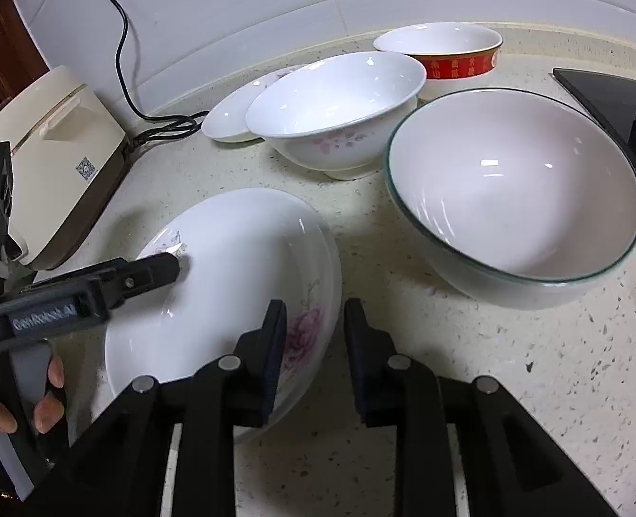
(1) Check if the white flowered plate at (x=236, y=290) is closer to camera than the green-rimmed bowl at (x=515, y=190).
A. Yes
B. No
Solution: B. No
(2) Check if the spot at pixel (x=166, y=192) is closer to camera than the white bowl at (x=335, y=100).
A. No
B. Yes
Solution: A. No
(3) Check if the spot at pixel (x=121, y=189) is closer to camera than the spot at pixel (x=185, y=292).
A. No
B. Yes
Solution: A. No
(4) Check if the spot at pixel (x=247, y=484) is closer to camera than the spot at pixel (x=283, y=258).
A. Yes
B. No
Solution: A. Yes
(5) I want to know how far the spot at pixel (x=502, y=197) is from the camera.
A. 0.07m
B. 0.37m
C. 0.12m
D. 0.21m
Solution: C. 0.12m
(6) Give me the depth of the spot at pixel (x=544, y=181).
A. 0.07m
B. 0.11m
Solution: B. 0.11m
